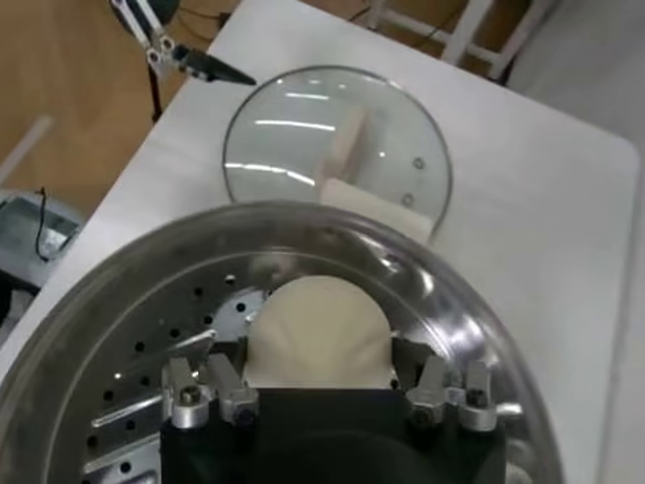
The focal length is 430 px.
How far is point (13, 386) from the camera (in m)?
0.22
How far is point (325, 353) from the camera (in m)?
0.22
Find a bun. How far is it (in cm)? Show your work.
Position in the image: (320, 328)
Edge pixels: (249, 331), (390, 331)
Apparent size = 390 - 249 = 141 px
True size: about 7.6 cm
Distance = focal length * true size / apparent size = 430 * 7.6 / 141 = 23.2 cm
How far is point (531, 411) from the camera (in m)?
0.23
